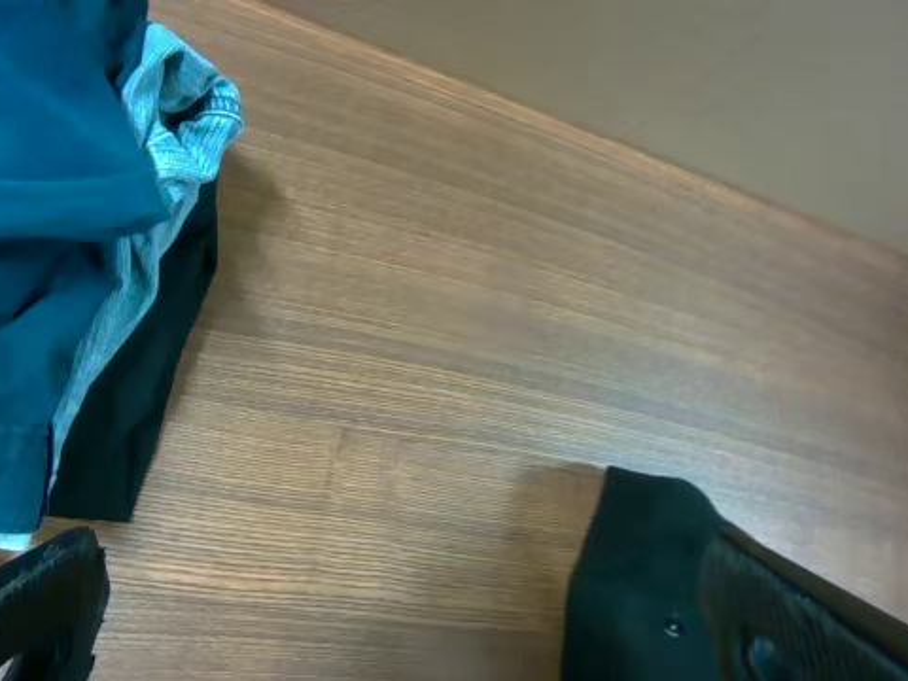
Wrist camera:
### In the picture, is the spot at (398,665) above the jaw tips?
No

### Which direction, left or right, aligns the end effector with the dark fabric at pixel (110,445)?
Left

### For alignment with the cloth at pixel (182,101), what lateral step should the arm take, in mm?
107 millimetres left

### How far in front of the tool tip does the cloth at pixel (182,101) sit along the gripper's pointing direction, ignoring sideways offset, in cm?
Approximately 24.1 centimetres

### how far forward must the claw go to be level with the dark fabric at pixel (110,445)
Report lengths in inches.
Approximately 6.7 inches

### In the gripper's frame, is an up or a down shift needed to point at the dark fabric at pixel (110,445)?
Down

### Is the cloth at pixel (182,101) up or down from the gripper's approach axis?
Up

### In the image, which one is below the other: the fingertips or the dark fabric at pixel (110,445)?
The fingertips

